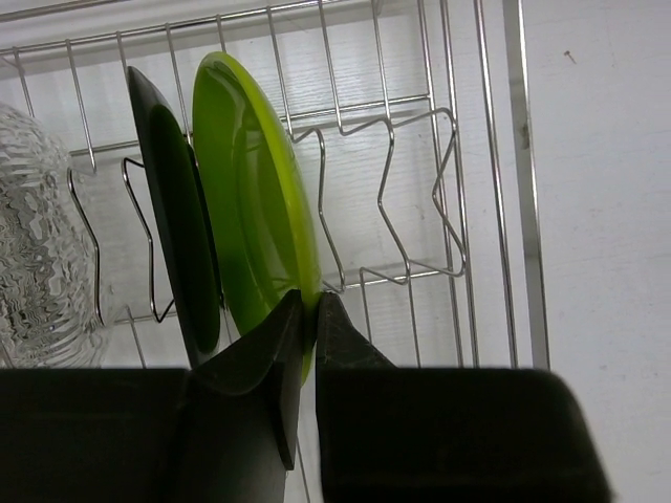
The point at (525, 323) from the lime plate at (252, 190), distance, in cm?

22.4

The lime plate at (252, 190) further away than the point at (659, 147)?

No

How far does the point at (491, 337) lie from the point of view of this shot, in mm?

298

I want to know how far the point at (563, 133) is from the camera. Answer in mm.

274

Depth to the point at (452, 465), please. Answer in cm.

2.9

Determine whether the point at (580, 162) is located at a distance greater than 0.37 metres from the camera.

No

